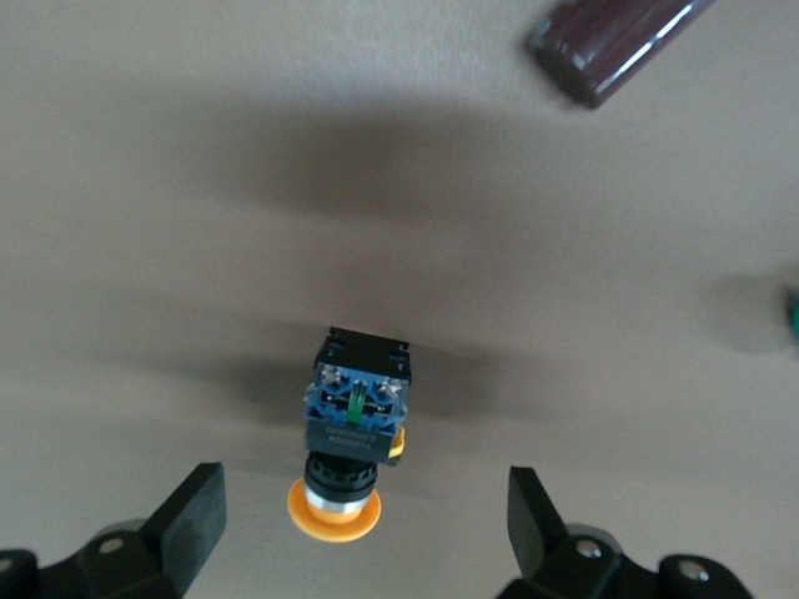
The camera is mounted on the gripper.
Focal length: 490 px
how much to move the arm left or right and up or down so it lines up with the dark cylinder at (592,44)
In m, please. Round it. Reply in plain English. Move 0.06 m to the right and 0.13 m up.
distance camera the dark cylinder at (592,44)
In m, please. Round it. Reply in plain English. 0.13 m or so.
